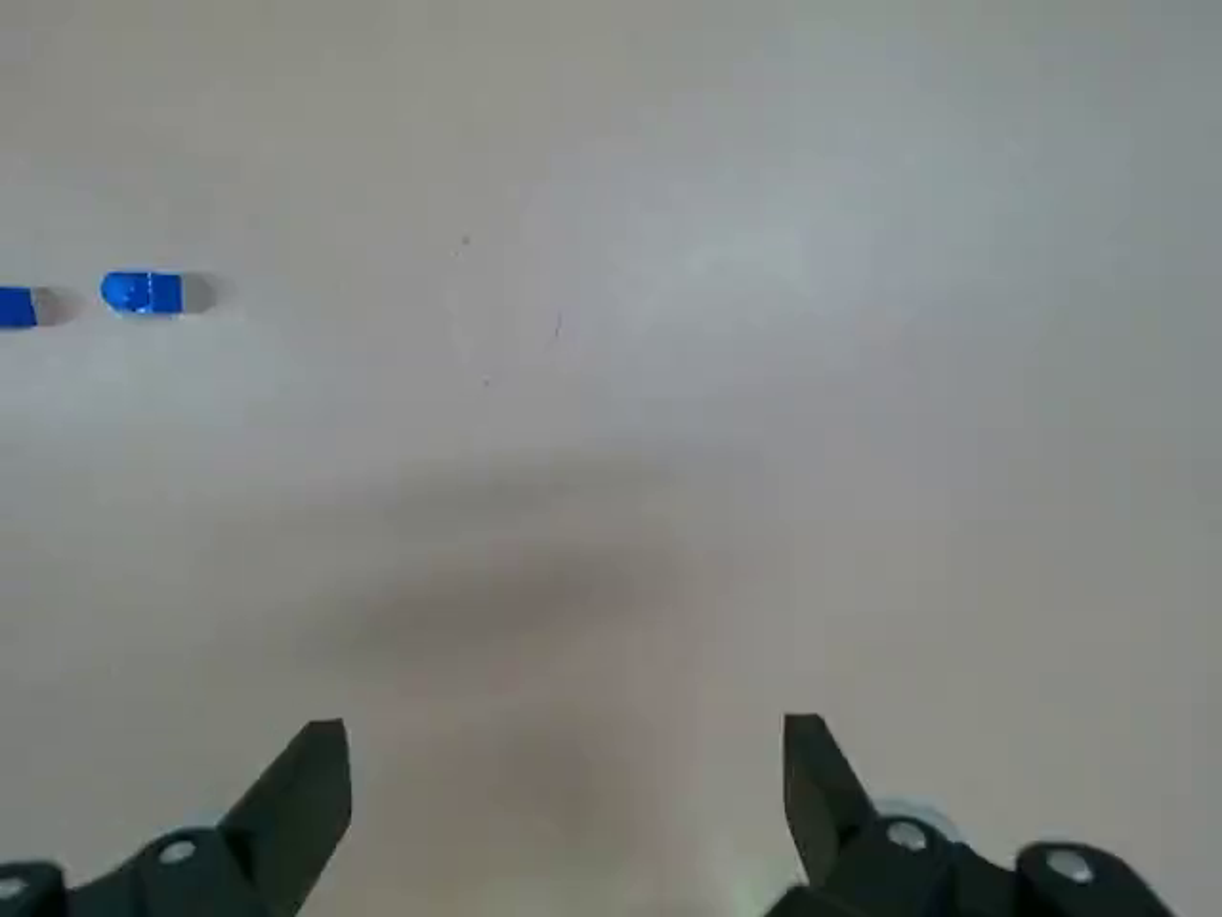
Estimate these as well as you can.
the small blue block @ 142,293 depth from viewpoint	55.9cm
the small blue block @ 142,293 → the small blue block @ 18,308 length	11.7cm
